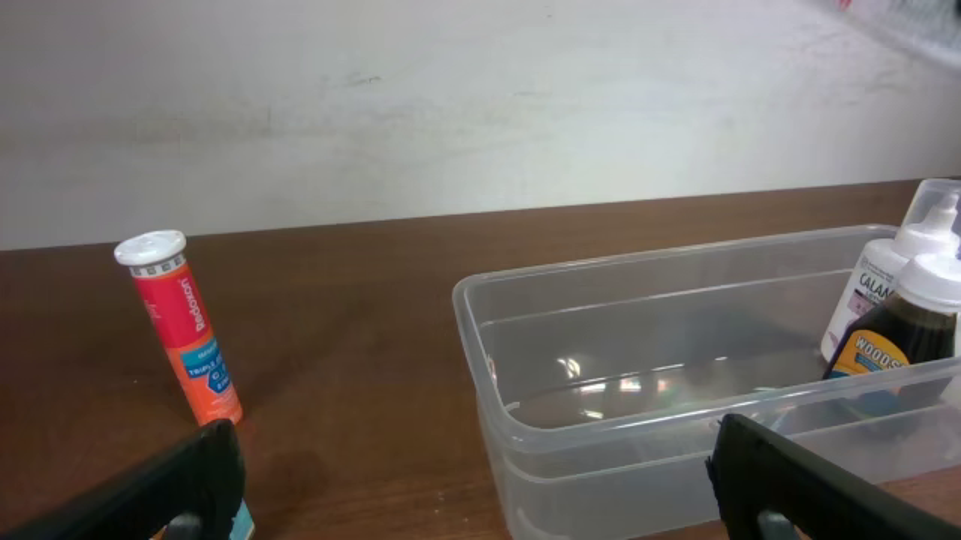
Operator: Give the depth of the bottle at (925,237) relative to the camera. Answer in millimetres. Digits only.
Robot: 286
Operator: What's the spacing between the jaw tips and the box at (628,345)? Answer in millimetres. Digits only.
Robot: 271
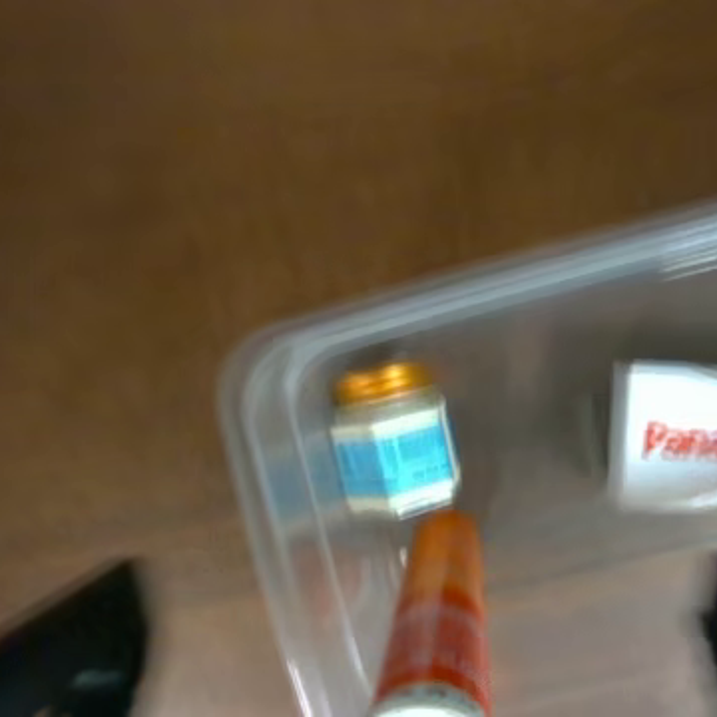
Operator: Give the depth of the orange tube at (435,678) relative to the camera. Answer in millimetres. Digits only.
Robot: 137
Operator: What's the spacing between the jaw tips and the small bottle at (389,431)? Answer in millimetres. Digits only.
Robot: 123
